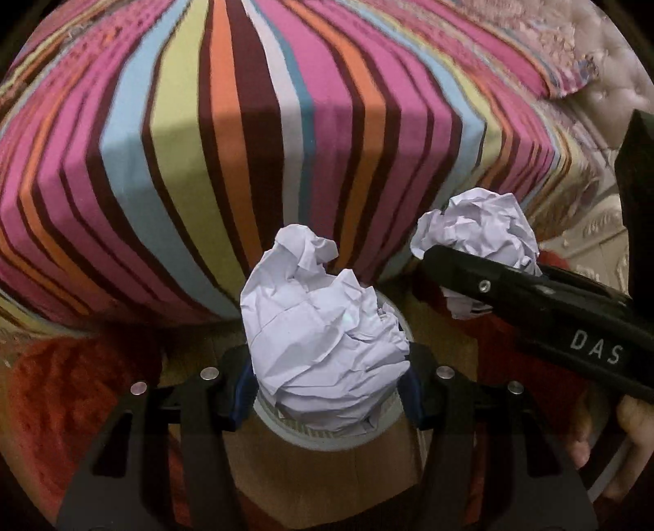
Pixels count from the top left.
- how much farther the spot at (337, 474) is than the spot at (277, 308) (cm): 37
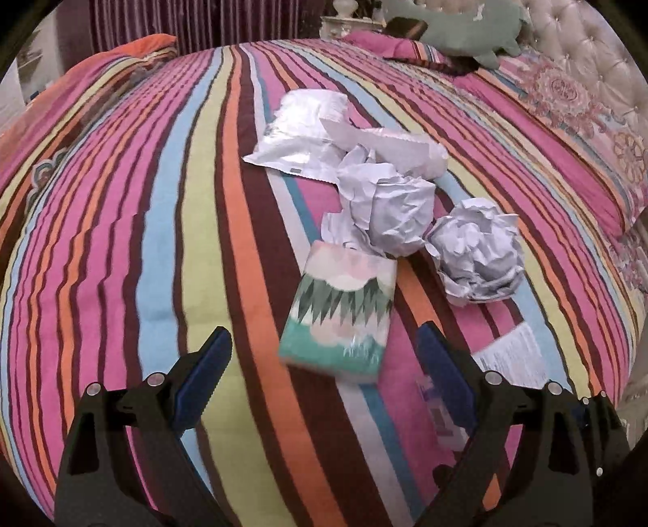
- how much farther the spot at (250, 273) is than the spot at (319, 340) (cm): 4
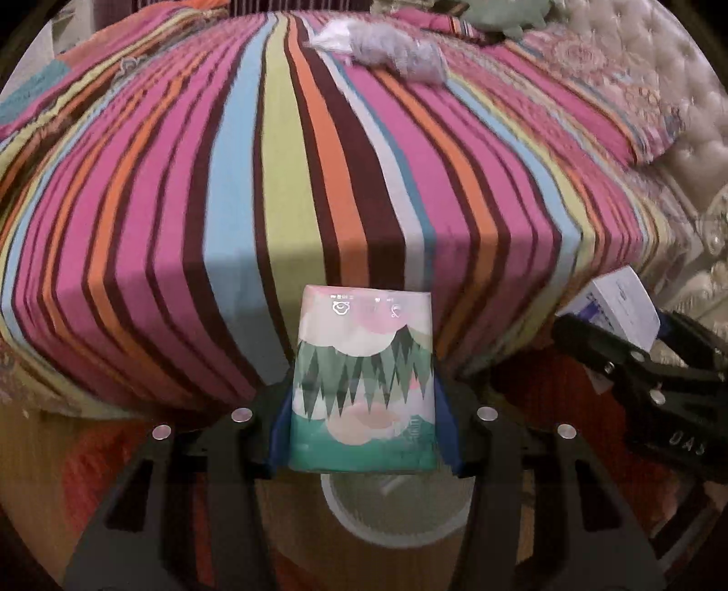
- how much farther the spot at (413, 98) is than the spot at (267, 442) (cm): 18
